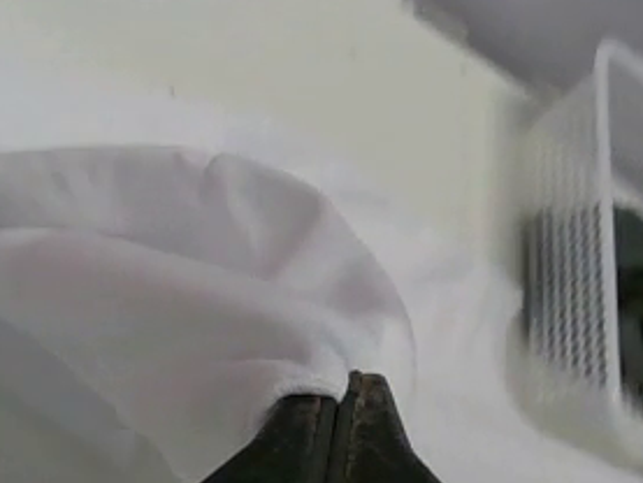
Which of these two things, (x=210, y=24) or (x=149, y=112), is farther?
(x=210, y=24)

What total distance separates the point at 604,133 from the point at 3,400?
48.3cm

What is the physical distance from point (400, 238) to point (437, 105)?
13.7cm

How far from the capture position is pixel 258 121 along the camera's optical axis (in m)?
0.60

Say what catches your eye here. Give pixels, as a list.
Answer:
- cloth (119, 270)

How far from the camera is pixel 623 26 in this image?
0.79m

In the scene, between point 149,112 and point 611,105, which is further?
point 611,105

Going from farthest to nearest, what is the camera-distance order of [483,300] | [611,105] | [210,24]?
1. [611,105]
2. [483,300]
3. [210,24]

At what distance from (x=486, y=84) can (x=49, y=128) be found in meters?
0.42

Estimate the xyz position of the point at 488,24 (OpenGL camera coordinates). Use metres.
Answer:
(0.148, 0.190, -0.804)

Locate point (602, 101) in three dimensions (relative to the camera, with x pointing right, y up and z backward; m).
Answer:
(0.223, 0.111, -0.715)

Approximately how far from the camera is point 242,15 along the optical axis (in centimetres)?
62.0

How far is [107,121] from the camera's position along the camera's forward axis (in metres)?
0.53

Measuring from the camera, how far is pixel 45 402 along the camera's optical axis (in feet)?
1.48

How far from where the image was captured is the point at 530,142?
2.623 ft

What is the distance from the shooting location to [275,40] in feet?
2.08

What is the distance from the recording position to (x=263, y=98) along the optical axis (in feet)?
2.01

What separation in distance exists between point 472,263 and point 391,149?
0.370 ft
